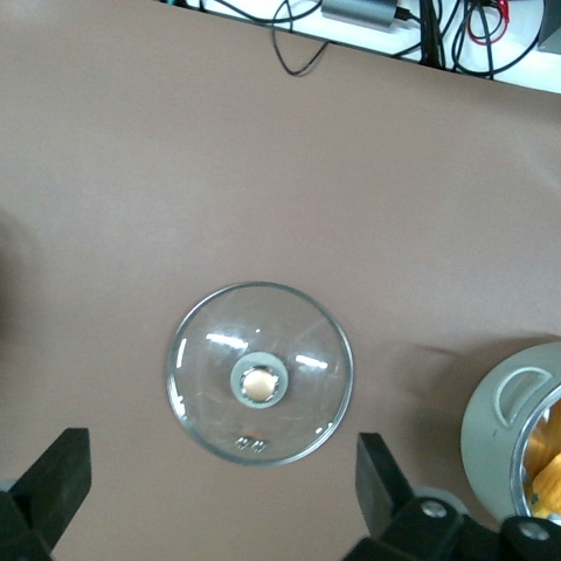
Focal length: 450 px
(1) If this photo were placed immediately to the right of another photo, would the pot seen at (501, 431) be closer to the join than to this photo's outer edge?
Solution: no
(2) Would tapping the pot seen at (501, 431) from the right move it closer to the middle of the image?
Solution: yes
